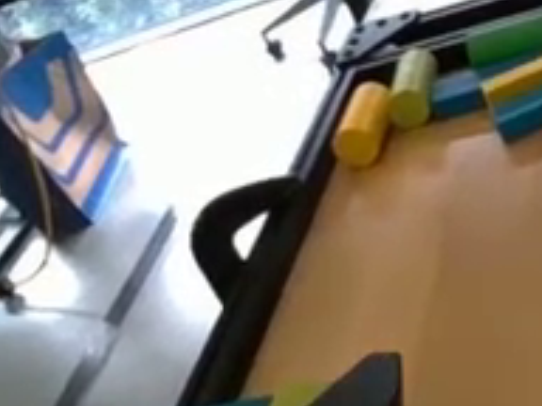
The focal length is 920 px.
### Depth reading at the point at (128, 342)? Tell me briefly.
It's roughly 91.2 inches from the lens.

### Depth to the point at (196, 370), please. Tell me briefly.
Close to 19.5 inches.

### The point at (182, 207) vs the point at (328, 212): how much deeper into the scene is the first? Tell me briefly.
The point at (182, 207) is farther by 86.9 inches.

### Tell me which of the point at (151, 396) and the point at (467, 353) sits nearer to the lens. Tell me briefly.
The point at (467, 353) is nearer the lens.

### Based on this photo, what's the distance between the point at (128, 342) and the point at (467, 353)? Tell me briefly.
Looks like 77.3 inches.

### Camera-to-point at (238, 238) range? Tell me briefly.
23.4 inches from the camera.

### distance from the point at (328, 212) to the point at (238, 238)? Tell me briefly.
They're about 2.4 inches apart.

